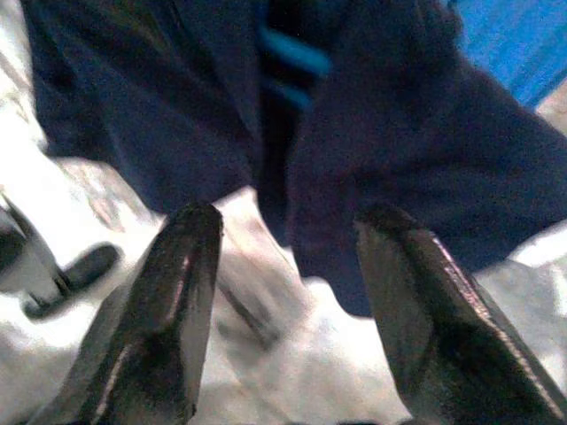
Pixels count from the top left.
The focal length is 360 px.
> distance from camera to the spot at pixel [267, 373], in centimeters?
72 centimeters
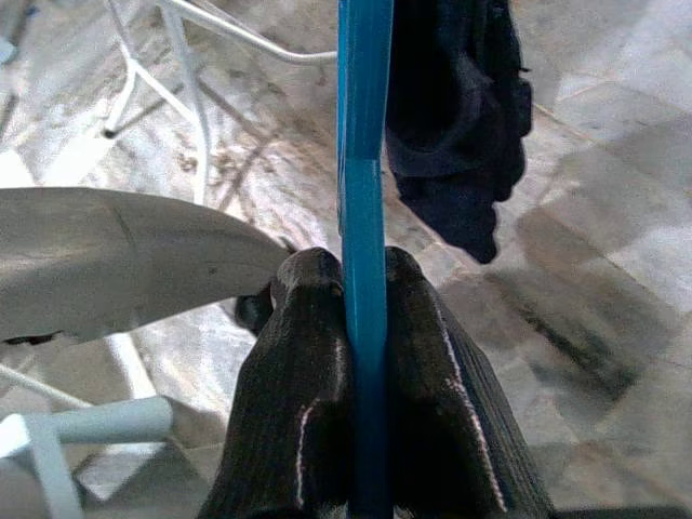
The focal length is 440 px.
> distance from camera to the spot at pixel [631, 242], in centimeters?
68 centimeters
